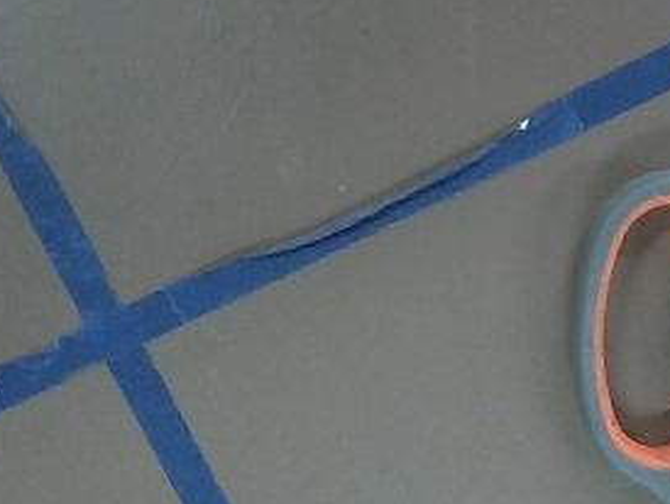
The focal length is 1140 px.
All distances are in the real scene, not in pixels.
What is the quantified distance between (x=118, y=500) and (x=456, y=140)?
0.379ft

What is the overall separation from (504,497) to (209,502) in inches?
2.75

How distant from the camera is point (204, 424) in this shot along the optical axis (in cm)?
27.2

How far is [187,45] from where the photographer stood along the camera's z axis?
264 mm

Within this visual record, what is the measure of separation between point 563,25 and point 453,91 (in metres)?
0.029

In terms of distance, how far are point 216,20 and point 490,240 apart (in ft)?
0.259

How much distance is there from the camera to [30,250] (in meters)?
0.272

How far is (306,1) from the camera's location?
0.854 ft

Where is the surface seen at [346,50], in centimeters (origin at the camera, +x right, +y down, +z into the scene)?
(0.3, -4.6, 26.1)

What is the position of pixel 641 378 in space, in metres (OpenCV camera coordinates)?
(0.072, 0.030, 0.261)

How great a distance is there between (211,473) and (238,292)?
0.044 meters

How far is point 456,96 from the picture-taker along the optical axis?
0.850ft

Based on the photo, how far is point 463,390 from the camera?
0.265m

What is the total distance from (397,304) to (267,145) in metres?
0.047

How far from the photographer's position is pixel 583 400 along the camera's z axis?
0.257 m

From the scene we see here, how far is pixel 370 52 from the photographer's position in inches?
10.24

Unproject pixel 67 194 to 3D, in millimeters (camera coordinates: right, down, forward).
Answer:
(-60, -13, 270)

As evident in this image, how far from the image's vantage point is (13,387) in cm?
27.6
